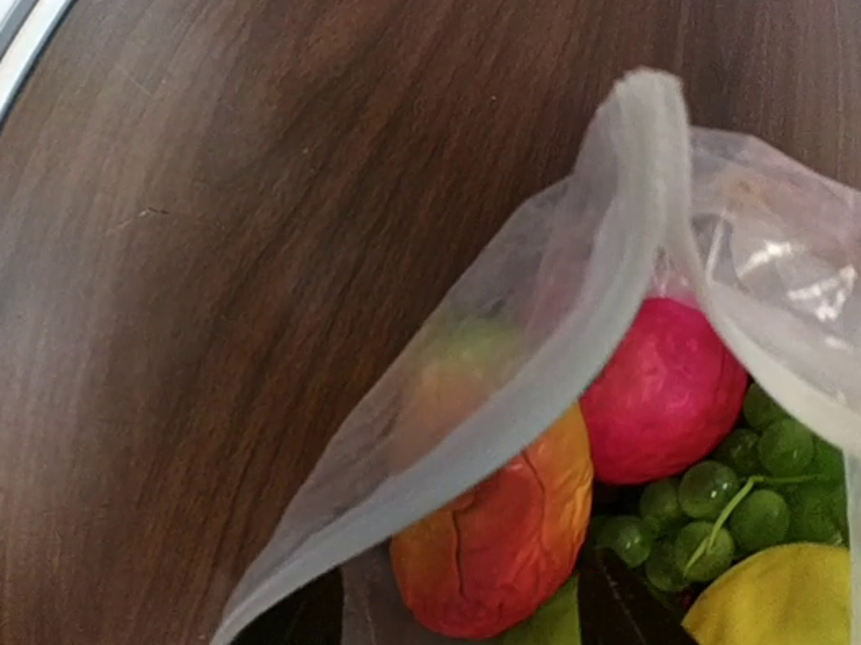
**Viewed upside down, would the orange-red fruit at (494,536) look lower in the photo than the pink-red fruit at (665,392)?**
no

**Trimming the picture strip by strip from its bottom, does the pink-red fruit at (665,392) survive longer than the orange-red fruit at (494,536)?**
yes

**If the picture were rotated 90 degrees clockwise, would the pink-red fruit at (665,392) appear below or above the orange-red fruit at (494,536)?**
below

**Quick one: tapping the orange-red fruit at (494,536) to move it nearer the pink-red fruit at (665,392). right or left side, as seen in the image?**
left

